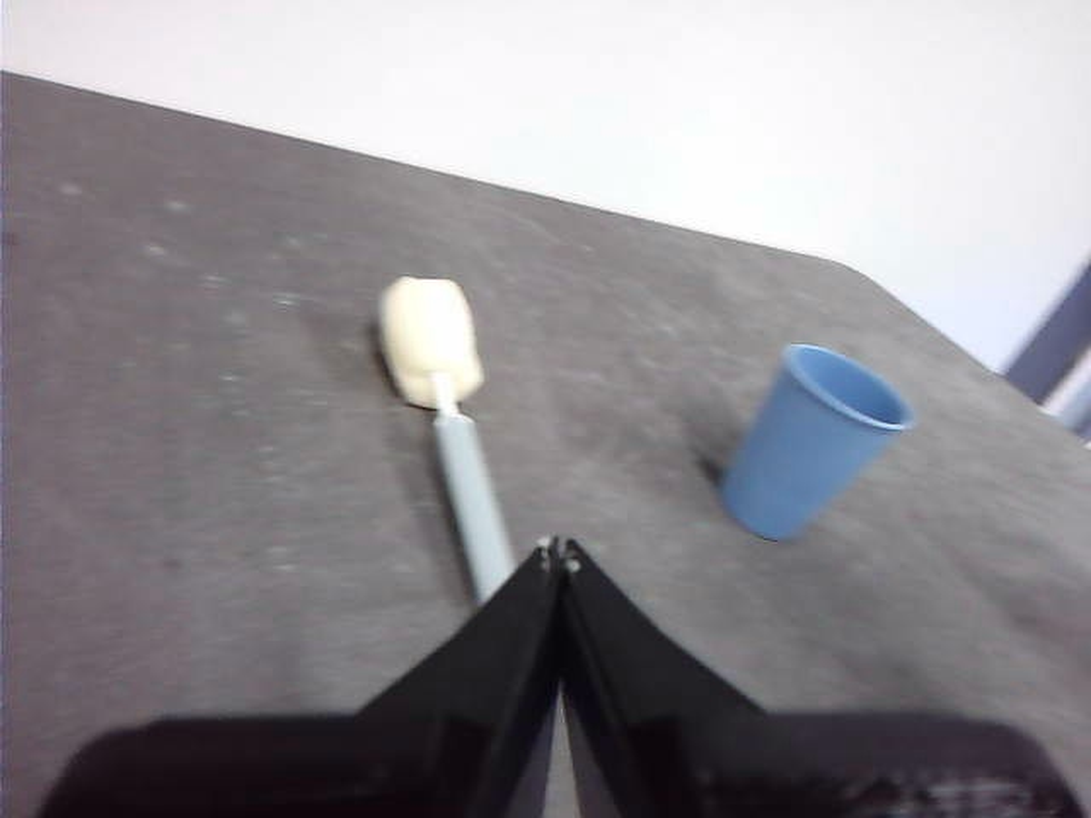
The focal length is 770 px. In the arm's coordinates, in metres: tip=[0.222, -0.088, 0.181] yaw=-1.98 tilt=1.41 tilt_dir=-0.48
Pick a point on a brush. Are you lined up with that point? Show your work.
Brush: at (447, 428)
Going straight down, the gripper lands: below the picture
Error right in the picture ≈ -0.008 m
Error up in the picture ≈ 0.255 m
Picture right, in the arm's axes = (cos(yaw), sin(yaw)) = (cos(-1.98), sin(-1.98)) = (-0.398, -0.917)
Picture up, in the arm's axes = (-sin(yaw), cos(yaw)) = (0.917, -0.398)
Move = error right × picture right + error up × picture up = -0.008 × (-0.398, -0.917) + 0.255 × (0.917, -0.398) = (0.237, -0.094) m
Goal = tip + move = (0.222, -0.088) + (0.237, -0.094) = (0.459, -0.182) m
Distance to move = √(0.237² + (-0.094)²) = 0.255 m
Lined up (within 0.02 m)? 0.255 ≥ 0.02, so no
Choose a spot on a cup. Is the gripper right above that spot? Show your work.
Cup: at (813, 440)
Going straight down, the gripper lands: below the picture
Error right in the picture ≈ 0.196 m
Error up in the picture ≈ 0.280 m
Picture right, in the arm's axes = (cos(yaw), sin(yaw)) = (cos(-1.98), sin(-1.98)) = (-0.398, -0.917)
Picture up, in the arm's axes = (-sin(yaw), cos(yaw)) = (0.917, -0.398)
Move = error right × picture right + error up × picture up = 0.196 × (-0.398, -0.917) + 0.280 × (0.917, -0.398) = (0.179, -0.291) m
Goal = tip + move = (0.222, -0.088) + (0.179, -0.291) = (0.401, -0.379) m
Distance to move = √(0.179² + (-0.291)²) = 0.342 m
Lined up (within 0.02 m)? 0.342 ≥ 0.02, so no
